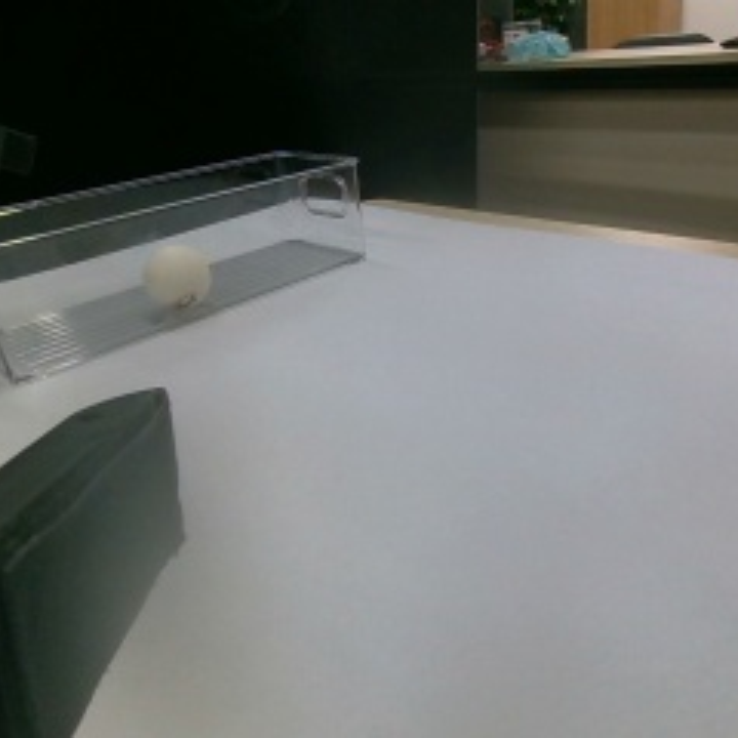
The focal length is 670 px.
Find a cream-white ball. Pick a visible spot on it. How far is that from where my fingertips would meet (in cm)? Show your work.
Where the fingertips would meet: pixel (485, 407), depth ≈ 11.2 cm
Cream-white ball: pixel (176, 275), depth ≈ 39.4 cm
Forward = object depth − fingertip depth = 39.4 − 11.2 = 28.2 cm
Right of the fingertips ≈ -16.0 cm
Down from the fingertips ≈ -6.2 cm
Distance = √(forward² + right² + down²) = √(28.2² + (-16.0)² + (-6.2)²) = 33.0 cm
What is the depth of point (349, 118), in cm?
106.3
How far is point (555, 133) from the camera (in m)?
1.749
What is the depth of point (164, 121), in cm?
85.7
